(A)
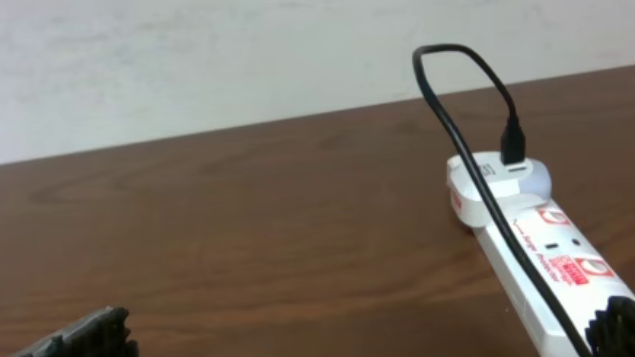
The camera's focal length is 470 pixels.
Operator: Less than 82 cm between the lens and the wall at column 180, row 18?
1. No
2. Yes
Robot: 2. Yes
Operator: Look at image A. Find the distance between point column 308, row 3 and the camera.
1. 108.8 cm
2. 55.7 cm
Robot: 2. 55.7 cm
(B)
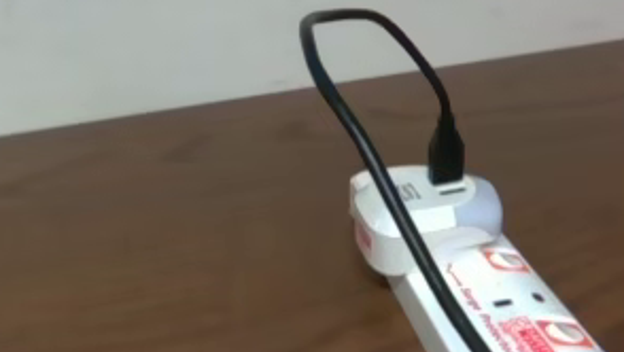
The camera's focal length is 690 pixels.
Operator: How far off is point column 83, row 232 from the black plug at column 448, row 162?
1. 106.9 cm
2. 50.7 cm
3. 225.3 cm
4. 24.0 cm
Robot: 4. 24.0 cm
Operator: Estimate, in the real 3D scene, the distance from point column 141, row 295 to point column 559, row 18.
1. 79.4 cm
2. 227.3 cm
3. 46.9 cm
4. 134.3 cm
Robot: 3. 46.9 cm
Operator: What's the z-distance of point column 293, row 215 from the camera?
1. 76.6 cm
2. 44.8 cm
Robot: 2. 44.8 cm
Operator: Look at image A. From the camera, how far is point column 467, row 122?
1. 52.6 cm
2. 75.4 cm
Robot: 1. 52.6 cm
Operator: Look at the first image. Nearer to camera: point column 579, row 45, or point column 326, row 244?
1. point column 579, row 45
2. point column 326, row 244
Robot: 2. point column 326, row 244
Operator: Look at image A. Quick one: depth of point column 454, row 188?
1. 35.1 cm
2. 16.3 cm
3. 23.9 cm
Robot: 1. 35.1 cm
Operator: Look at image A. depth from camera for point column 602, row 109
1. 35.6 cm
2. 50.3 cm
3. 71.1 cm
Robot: 2. 50.3 cm
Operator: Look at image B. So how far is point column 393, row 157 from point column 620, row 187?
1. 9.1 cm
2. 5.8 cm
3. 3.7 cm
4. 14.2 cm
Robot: 4. 14.2 cm
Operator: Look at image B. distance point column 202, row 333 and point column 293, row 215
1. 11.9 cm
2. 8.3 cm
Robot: 1. 11.9 cm
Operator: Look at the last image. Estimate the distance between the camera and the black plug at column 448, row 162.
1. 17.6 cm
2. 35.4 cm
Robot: 2. 35.4 cm
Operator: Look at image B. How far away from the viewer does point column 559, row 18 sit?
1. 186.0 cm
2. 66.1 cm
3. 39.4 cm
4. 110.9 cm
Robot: 2. 66.1 cm
